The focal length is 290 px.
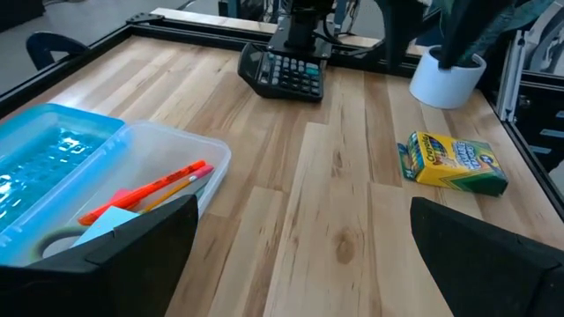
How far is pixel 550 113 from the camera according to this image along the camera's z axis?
547 mm

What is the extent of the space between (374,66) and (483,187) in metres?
0.314

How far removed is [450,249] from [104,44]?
65.3cm

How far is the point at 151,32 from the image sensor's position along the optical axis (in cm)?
60.2

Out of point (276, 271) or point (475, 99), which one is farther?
point (475, 99)

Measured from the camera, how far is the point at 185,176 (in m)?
0.334

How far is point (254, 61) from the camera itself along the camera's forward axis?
481mm

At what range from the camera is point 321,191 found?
335mm

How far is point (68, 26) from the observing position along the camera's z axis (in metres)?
2.569

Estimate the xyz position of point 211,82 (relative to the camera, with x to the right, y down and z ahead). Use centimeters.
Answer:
(-12.5, -13.7, 49.4)

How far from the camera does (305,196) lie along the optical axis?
12.91 inches

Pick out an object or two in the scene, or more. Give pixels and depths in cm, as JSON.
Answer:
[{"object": "orange marker", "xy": [151, 191], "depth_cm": 29.8}]

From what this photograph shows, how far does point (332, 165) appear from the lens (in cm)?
36.9

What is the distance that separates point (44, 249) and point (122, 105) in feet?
0.806

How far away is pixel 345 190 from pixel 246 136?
154 mm

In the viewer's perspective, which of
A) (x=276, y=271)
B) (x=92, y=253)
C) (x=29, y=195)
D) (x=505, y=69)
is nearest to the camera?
(x=92, y=253)

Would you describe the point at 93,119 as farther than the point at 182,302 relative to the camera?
Yes

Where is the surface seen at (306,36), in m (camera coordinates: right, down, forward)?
(0.043, -0.242, 0.552)
